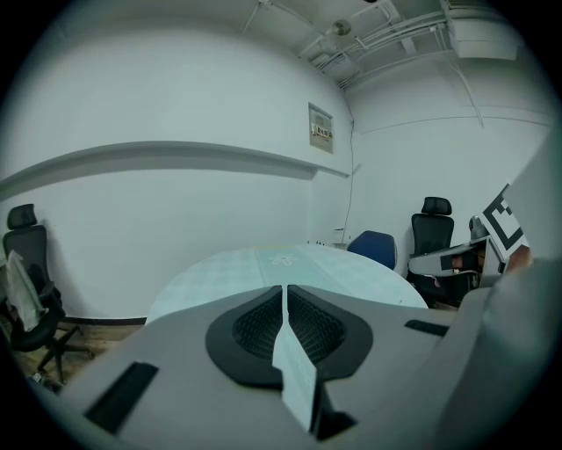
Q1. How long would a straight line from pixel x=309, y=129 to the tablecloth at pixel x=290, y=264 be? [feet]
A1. ~4.5 feet

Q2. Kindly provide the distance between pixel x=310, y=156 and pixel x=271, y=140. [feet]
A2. ~1.5 feet

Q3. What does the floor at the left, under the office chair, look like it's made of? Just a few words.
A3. Wood or wood-look planks

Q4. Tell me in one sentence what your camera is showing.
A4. A fisheye view over a gripper shows a table with a pale checked covering in a white-walled room, with office chairs to the left and right, a blue chair behind the table, and another device with a black-and-white marker at the right.

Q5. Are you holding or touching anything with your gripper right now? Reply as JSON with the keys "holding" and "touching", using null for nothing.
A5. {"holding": null, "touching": null}

